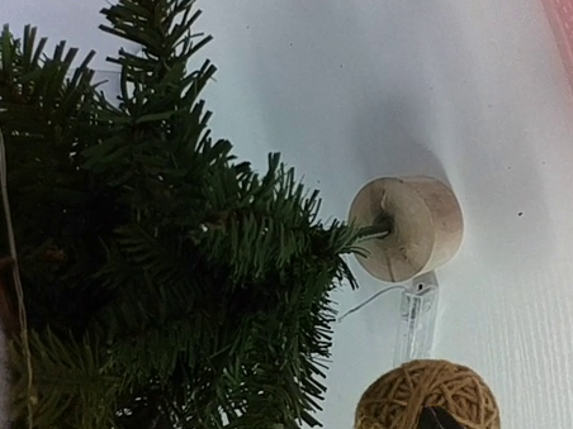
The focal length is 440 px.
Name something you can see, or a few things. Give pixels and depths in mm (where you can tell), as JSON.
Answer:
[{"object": "twine ball", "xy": [459, 395], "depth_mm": 124}, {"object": "clear light-string box", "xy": [415, 319]}]

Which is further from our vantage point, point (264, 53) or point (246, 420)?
point (264, 53)

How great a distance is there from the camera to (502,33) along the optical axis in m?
0.265

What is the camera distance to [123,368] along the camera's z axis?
0.112 metres

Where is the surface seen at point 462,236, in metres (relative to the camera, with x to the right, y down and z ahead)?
(0.131, 0.016, 0.307)

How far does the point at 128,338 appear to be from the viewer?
11.7 centimetres

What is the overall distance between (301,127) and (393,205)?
16.1 cm

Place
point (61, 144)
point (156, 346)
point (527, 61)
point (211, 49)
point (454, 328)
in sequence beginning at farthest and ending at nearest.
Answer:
point (211, 49), point (454, 328), point (527, 61), point (156, 346), point (61, 144)

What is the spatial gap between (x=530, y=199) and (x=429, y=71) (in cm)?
12.5

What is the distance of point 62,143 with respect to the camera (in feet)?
0.326

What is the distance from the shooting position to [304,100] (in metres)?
0.415

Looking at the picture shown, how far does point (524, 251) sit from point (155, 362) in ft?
0.836

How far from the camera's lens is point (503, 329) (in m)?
0.287

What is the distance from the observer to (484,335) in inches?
11.76

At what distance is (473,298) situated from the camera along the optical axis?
305 millimetres

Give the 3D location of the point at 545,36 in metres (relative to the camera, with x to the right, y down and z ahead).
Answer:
(0.175, -0.121, 0.242)

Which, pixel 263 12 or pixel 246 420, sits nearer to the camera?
pixel 246 420

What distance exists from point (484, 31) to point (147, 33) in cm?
25.6
